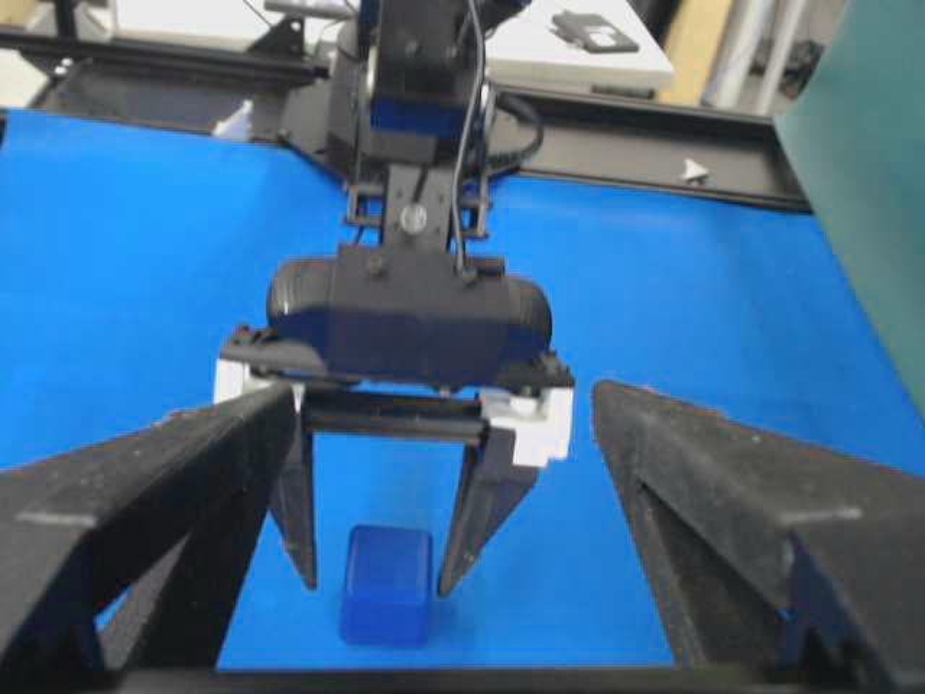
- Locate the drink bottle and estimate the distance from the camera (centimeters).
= No drink bottle visible
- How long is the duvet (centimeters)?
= Not in the image
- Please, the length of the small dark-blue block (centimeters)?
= 5.5
